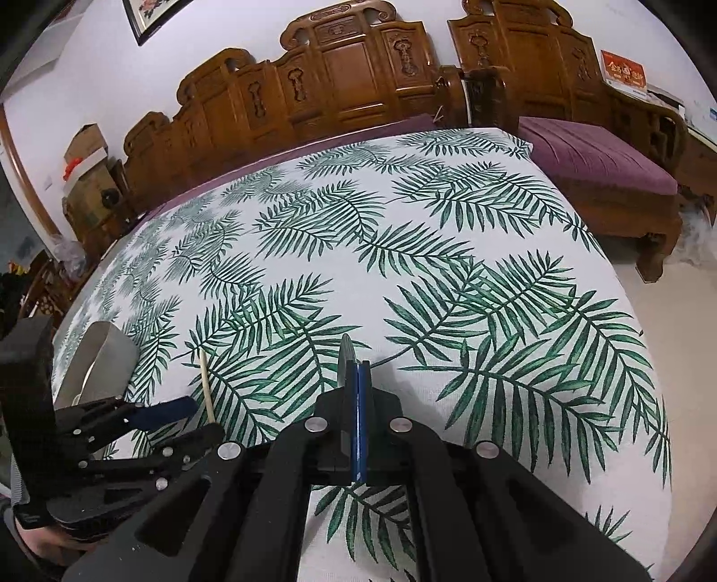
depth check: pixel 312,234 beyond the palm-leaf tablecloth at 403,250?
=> Yes
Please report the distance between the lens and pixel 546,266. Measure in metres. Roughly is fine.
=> Approximately 0.19 m
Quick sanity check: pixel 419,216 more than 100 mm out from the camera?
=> Yes
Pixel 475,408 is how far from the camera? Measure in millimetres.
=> Approximately 141 mm
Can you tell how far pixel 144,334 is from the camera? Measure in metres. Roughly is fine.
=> Approximately 0.29 m
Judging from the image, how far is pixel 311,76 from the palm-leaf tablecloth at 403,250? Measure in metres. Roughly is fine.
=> Approximately 1.17 m
